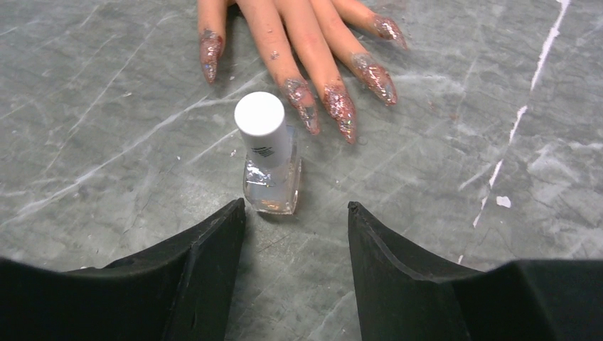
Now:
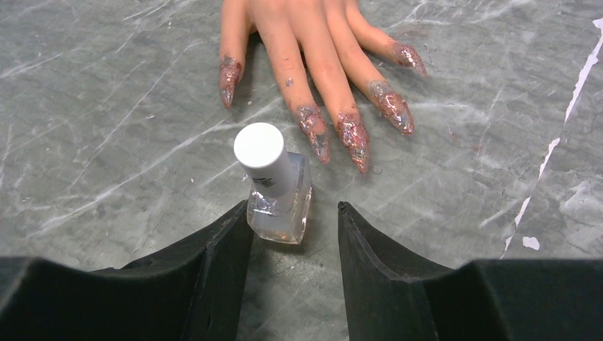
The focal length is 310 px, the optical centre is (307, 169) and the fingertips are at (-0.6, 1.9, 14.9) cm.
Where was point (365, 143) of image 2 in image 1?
[352, 114]
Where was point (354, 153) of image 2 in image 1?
[342, 124]
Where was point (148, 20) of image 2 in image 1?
out of view
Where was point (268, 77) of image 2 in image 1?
[249, 51]
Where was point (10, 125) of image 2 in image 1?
out of view
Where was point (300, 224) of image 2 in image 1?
[293, 196]
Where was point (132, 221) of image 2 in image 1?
[119, 202]
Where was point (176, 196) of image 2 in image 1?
[163, 174]
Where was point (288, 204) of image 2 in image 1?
[283, 174]
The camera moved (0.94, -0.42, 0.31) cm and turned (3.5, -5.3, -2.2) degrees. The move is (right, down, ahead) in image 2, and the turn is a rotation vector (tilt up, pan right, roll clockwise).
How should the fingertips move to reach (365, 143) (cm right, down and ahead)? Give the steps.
Same point in image 1: (352, 114)
Lens distortion: small
With the camera's turn undone = (352, 114) rotated by (-3.5, 5.3, 2.2) degrees = (383, 135)
Disparity in x = 383 - 365 = 18 px
Pixels from centre = 383 - 307 = 76 px
Depth = (focal length * move right - pixels from centre * move ahead) / disparity = (310 * 0.94 - 76 * 0.31) / 18 = (291.4 - 23.56) / 18 = 267.84 / 18 = 14.9 cm
Right of the camera = (x - centre x) * depth / focal length = (365 - 307) * 14.9 / 310 = 2.8 cm
Down from the camera = (y - centre y) * depth / focal length = (143 - 169) * 14.9 / 310 = -1.2 cm
Offset = (right, down, depth) - fingertips = (2.8, -1.2, 14.9) - (-0.6, 1.9, 14.9) = (3.4, -3.1, 0.0) cm
Between the fingers? no
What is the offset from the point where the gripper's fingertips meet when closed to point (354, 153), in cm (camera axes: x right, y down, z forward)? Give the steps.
Same point in image 1: (342, 124)
Lens distortion: small
With the camera's turn undone = (342, 124) rotated by (-3.5, 5.3, 2.2) degrees = (372, 145)
Disparity in x = 372 - 354 = 18 px
Pixels from centre = 372 - 307 = 65 px
Depth = (focal length * move right - pixels from centre * move ahead) / disparity = (310 * 0.94 - 65 * 0.31) / 18 = (291.4 - 20.15) / 18 = 271.25 / 18 = 15.1 cm
Right of the camera = (x - centre x) * depth / focal length = (354 - 307) * 15.1 / 310 = 2.3 cm
Down from the camera = (y - centre y) * depth / focal length = (153 - 169) * 15.1 / 310 = -0.8 cm
Offset = (right, down, depth) - fingertips = (2.3, -0.8, 15.1) - (-0.6, 1.9, 14.9) = (2.9, -2.7, 0.2) cm
Between the fingers? no
